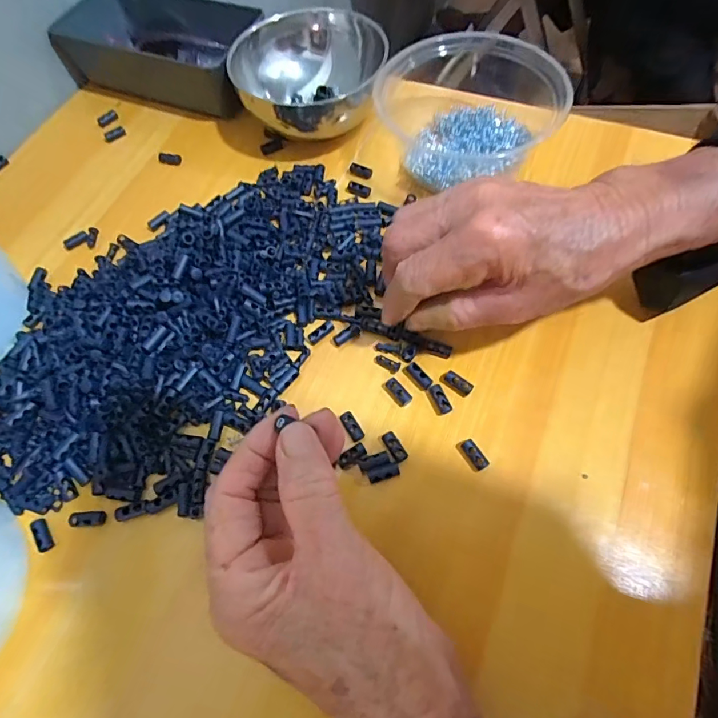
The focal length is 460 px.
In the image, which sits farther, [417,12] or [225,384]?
[417,12]

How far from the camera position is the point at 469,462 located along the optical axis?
26.6 cm

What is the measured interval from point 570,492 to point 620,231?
14.1cm

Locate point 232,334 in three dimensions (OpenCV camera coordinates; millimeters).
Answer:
(-83, -16, 300)

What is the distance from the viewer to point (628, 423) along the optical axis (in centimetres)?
27.4

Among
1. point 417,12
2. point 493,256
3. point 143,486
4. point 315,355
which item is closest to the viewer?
point 493,256

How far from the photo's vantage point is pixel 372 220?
34.5cm

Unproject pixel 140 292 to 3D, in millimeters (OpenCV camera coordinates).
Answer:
(-146, -44, 305)

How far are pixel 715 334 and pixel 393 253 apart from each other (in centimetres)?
21.1

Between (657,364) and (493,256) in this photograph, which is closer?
(493,256)

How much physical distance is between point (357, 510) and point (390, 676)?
0.369 ft

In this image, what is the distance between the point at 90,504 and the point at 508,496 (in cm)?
24.3

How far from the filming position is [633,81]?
0.78 m

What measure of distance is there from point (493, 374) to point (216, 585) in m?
0.20

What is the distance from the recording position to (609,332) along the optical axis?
29.6cm

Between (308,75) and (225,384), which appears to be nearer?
(225,384)

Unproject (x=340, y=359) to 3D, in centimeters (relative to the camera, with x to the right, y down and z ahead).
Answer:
(-1.2, 0.1, 30.6)

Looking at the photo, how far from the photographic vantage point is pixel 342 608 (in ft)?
0.51

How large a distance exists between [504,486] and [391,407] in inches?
3.13

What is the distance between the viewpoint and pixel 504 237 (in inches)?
8.22

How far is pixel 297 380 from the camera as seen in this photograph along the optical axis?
301 mm

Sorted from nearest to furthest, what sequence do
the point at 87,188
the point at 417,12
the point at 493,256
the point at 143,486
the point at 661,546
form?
1. the point at 493,256
2. the point at 661,546
3. the point at 143,486
4. the point at 87,188
5. the point at 417,12

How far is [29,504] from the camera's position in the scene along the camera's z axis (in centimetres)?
26.7
